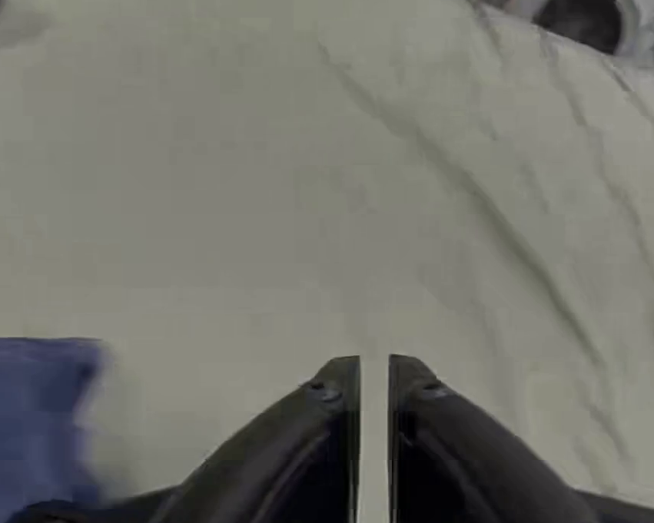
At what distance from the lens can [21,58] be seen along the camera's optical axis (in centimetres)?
30.8

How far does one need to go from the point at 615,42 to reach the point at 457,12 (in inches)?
40.02

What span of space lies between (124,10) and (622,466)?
0.607 m

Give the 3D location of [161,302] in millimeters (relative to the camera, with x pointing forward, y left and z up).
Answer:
(235, 91, -25)

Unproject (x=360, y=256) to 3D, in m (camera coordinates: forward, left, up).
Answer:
(0.290, -0.022, 0.003)

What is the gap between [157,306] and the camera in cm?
23.3

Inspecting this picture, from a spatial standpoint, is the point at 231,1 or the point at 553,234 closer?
the point at 553,234

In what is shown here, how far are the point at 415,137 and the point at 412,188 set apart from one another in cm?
6.9

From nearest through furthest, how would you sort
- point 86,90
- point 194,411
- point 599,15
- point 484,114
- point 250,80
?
point 194,411, point 86,90, point 250,80, point 484,114, point 599,15

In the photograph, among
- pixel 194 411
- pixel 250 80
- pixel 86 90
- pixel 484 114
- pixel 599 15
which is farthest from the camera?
pixel 599 15

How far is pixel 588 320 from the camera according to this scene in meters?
0.302

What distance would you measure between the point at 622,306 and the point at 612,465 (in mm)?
144

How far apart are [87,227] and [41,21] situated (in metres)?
0.283

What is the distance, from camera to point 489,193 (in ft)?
1.180

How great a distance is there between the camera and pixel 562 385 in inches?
10.45

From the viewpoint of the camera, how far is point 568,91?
0.558 m

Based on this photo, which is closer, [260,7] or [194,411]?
[194,411]

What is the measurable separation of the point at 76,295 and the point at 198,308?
7.0 cm

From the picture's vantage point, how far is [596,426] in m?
0.251

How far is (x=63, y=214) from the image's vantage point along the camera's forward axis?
24.5cm

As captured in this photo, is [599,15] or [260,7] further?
[599,15]

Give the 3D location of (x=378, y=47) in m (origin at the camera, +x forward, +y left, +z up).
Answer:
(0.477, -0.060, 0.255)

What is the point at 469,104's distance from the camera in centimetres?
44.6
